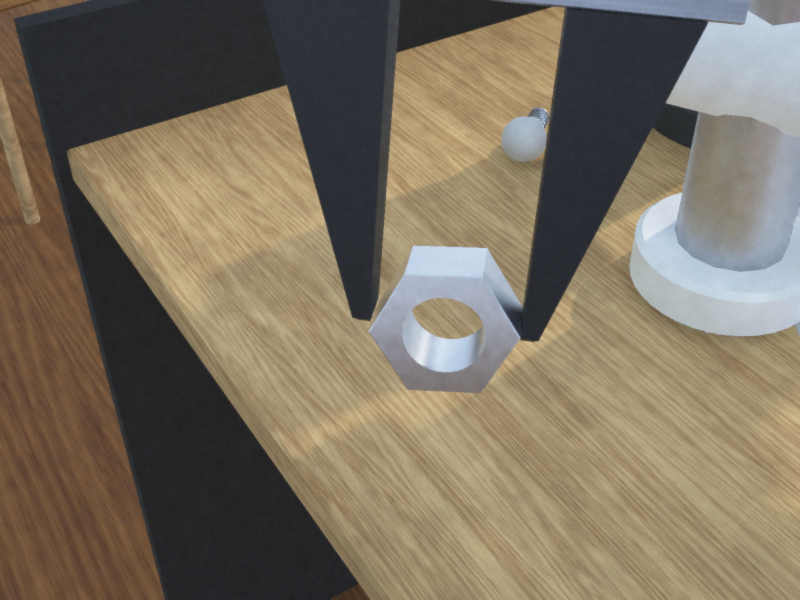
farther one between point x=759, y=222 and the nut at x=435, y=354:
point x=759, y=222
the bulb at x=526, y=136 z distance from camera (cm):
77.4
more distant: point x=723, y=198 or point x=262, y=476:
point x=262, y=476
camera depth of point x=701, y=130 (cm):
60.6
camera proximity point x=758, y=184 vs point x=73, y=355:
point x=758, y=184
